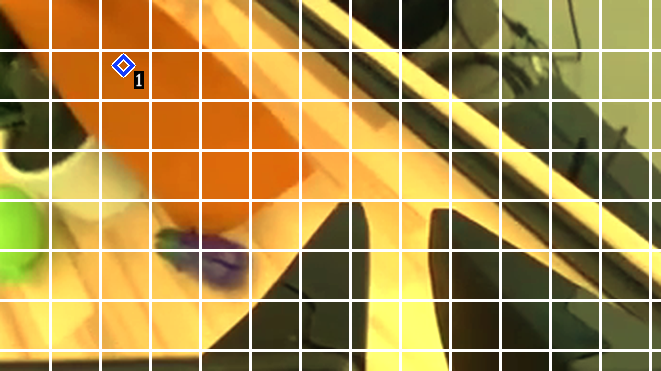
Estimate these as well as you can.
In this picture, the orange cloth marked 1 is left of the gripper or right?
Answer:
Left.
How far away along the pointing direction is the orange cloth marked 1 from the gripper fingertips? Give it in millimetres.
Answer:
252 mm.
